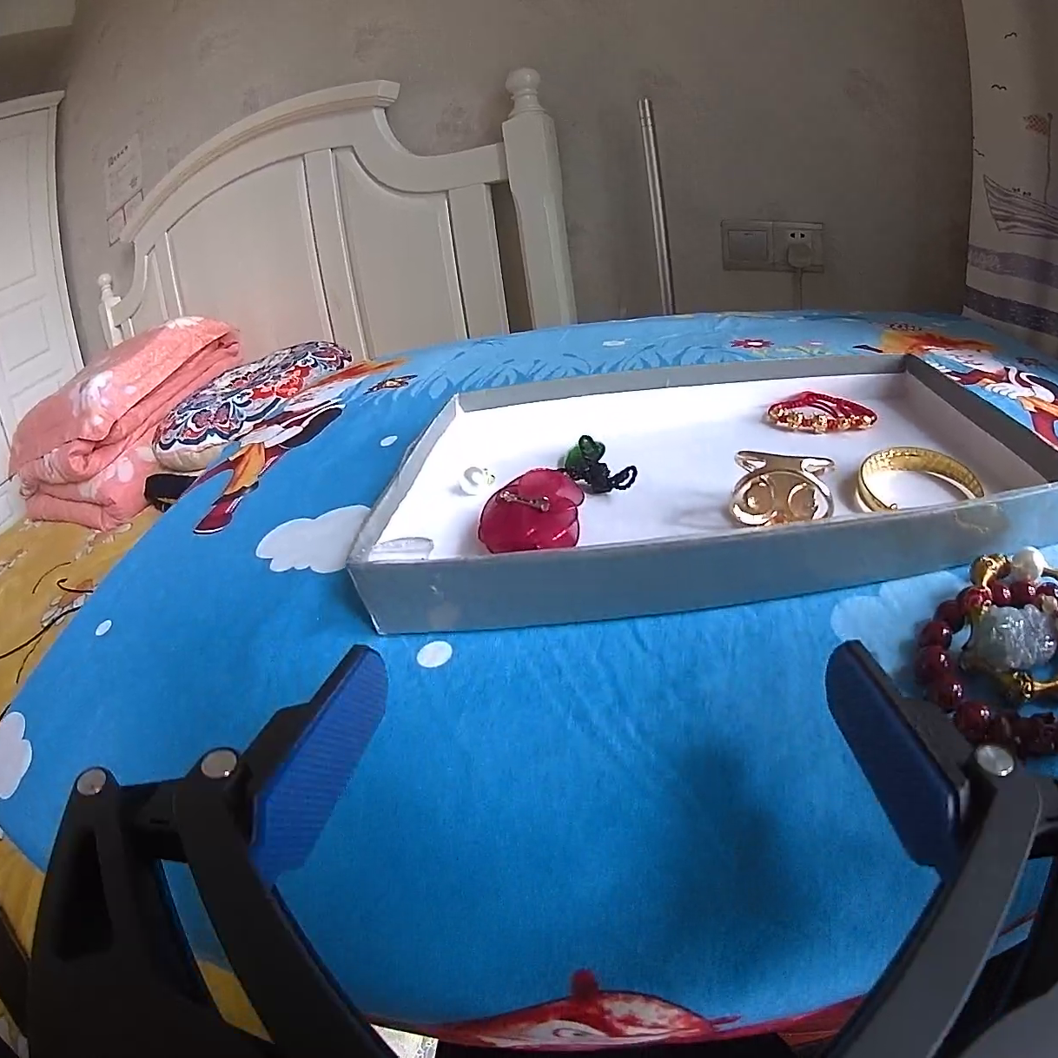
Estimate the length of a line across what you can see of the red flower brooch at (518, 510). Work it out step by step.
Real size ≈ 4.0 cm
Edge pixels: (480, 513), (580, 506)
Size in the image = sqrt((580 - 480)^2 + (513 - 506)^2) = 100 px
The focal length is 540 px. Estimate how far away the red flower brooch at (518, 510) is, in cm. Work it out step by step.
Depth = focal length * real size / size in the image = 540 * 4.0 / 100 = 21.6 cm
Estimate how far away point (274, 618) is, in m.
0.193
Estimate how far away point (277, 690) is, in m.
0.159
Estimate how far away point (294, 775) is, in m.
0.068
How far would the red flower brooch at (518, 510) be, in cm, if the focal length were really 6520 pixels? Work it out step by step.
Depth = focal length * real size / size in the image = 6520 * 4.0 / 100 = 260.8 cm
